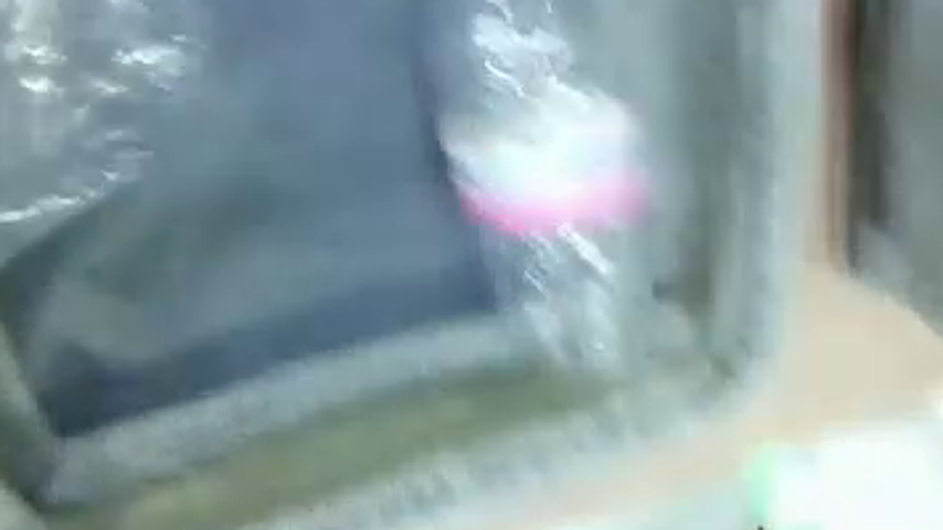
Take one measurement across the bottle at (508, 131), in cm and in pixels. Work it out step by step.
True size ≈ 5.4 cm
Edge pixels: (446, 153), (611, 96)
Size in pixels = √((611 − 446)² + (153 − 96)²) = 175 px
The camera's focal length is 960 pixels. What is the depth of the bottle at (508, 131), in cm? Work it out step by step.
Depth = focal length × true size ÷ size in pixels = 960 × 5.4 ÷ 175 = 29.6 cm
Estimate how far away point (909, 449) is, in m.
0.620
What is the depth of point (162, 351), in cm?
33.0
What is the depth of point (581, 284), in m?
0.309
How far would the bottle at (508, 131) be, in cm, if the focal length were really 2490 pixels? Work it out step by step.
Depth = focal length × true size ÷ size in pixels = 2490 × 5.4 ÷ 175 = 76.8 cm
